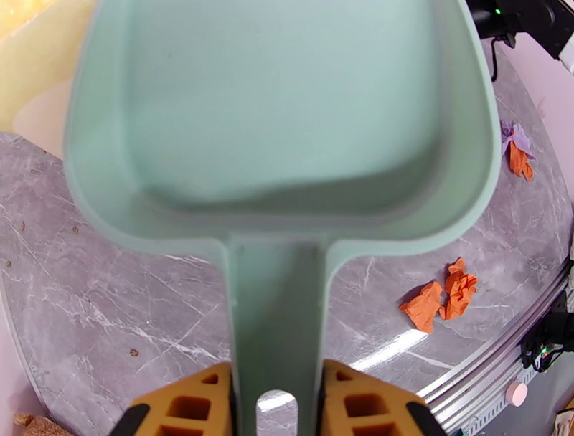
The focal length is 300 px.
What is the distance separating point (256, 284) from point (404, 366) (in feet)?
1.170

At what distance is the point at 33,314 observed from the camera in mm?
284

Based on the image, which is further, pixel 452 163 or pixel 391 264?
pixel 391 264

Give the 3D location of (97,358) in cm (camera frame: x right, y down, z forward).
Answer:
(-22.5, 16.4, 29.0)

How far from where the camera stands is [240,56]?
0.095 m

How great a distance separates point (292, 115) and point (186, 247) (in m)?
0.057

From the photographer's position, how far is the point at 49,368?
274mm

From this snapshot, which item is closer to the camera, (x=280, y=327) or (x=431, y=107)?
(x=280, y=327)

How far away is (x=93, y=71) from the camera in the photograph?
0.076m

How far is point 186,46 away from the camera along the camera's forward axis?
3.72 inches

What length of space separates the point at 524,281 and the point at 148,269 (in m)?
0.579

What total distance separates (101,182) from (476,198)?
110 mm

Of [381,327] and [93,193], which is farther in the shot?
[381,327]

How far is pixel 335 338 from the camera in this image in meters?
0.329

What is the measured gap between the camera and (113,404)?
0.925ft

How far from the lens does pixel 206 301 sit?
32.0 cm

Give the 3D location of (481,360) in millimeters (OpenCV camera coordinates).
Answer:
(314, 211, 350)

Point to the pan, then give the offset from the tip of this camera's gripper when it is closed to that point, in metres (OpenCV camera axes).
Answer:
(280, 121), offset (-0.002, -0.083, 0.006)
